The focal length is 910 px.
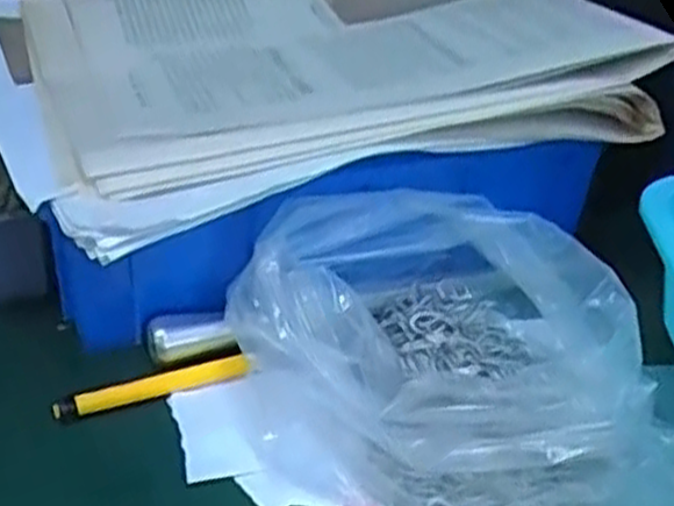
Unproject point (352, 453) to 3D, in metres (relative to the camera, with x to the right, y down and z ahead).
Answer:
(0.006, 0.078, 0.359)

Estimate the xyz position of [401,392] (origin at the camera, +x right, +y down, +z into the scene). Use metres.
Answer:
(0.025, 0.054, 0.356)

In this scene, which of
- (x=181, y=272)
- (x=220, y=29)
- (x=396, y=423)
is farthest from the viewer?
(x=220, y=29)

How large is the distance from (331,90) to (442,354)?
12.1cm

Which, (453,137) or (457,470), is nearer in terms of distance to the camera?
(457,470)

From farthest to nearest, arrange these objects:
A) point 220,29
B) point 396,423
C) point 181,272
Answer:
point 220,29 > point 181,272 > point 396,423

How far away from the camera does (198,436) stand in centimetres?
37.8

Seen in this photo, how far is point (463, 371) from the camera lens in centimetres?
37.9

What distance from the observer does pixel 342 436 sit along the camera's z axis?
0.361 meters

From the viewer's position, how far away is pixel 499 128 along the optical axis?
40.9cm

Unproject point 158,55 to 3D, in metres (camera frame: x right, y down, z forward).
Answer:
(-0.084, -0.094, 0.427)

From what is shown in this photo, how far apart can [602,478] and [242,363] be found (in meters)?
0.156

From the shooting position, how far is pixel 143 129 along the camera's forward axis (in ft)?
1.162

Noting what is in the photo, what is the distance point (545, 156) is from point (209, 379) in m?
0.190

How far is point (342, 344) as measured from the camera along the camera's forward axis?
14.18 inches

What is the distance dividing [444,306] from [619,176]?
0.133m

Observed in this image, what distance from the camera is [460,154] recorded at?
1.347ft

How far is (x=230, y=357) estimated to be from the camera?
404 mm

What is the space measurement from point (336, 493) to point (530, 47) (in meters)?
0.215

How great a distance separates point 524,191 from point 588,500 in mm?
157

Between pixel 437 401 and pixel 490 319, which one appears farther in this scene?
pixel 490 319

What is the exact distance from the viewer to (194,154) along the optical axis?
14.25 inches

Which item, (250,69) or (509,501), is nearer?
(509,501)
